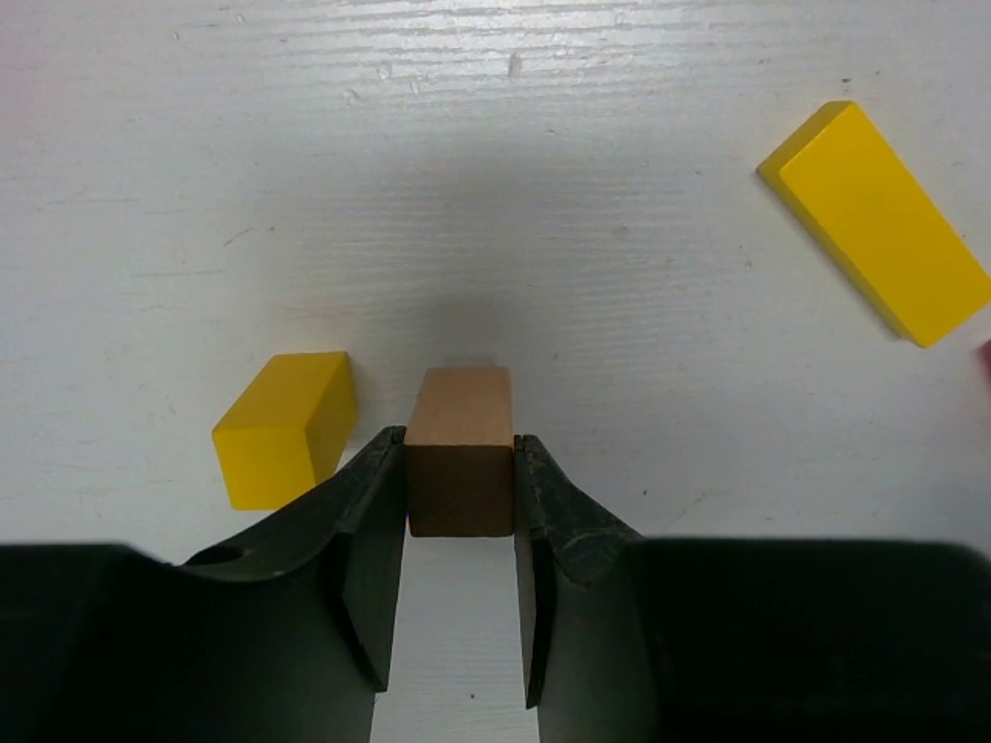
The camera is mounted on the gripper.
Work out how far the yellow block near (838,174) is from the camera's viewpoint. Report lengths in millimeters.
162 mm.
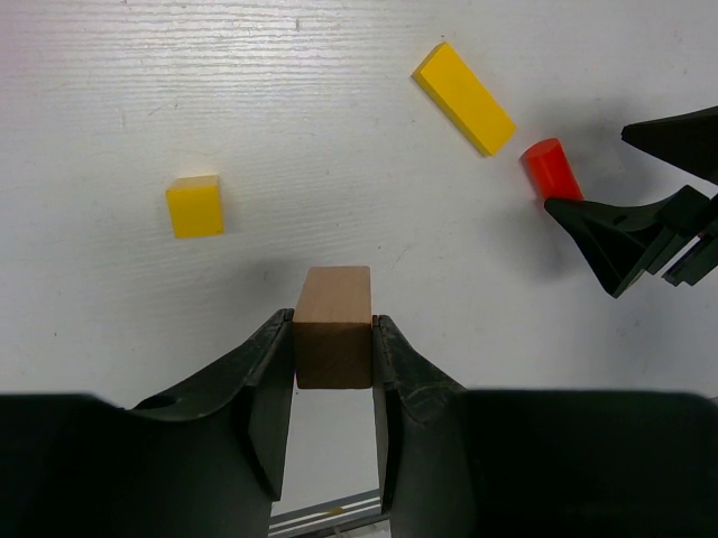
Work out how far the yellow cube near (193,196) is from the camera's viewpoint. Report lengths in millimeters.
217 mm.
